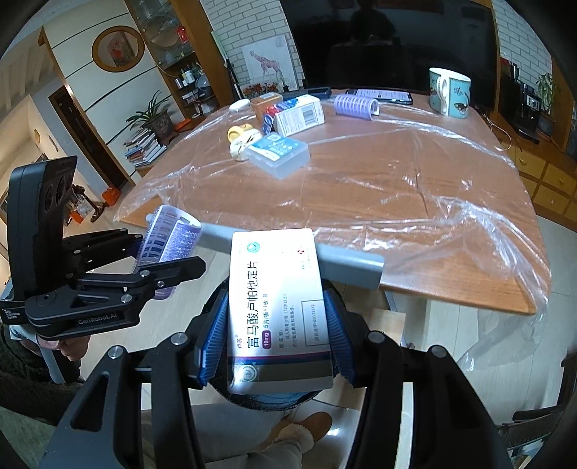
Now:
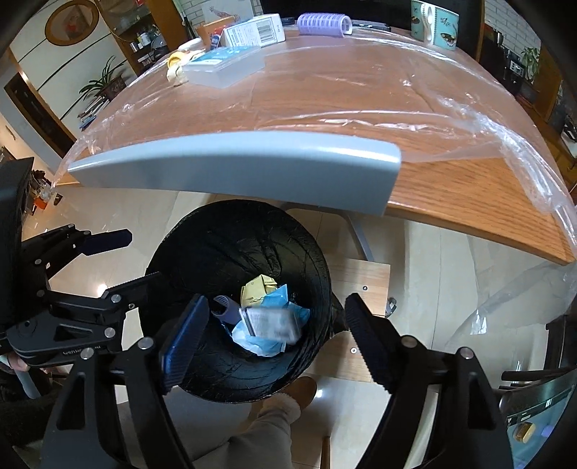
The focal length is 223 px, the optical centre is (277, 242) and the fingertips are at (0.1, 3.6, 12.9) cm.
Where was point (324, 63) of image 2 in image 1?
[354, 162]
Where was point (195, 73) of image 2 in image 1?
[257, 160]
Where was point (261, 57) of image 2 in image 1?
[307, 147]
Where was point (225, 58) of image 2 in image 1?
[281, 155]
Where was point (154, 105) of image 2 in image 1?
[222, 178]
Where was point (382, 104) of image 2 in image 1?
[390, 208]
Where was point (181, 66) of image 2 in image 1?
[243, 147]
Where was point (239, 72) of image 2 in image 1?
[292, 166]
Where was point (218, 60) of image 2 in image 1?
[276, 155]
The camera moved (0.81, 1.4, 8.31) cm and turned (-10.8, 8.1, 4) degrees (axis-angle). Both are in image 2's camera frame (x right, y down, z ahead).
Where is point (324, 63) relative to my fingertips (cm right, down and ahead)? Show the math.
Same point in image 1: (354, 162)
Lens distortion: too large to triangulate
Depth by eye ≈ 15.0 cm
Right of the camera ≈ 4.3 cm
Down from the camera ≈ -16.3 cm
From the fingertips = (right, down, depth) - fingertips = (4.3, -16.3, 15.0) - (0.1, 3.6, 12.9) = (4.2, -19.9, 2.1) cm
Between the fingers? no
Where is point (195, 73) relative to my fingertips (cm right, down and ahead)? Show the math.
Same point in image 1: (257, 160)
Lens distortion: too large to triangulate
Depth by eye ≈ 16.4 cm
Right of the camera ≈ -8.2 cm
Down from the camera ≈ -17.0 cm
From the fingertips = (right, down, depth) - fingertips = (-8.2, -17.0, 16.4) - (0.1, 3.6, 12.9) = (-8.3, -20.6, 3.5) cm
Between the fingers? no
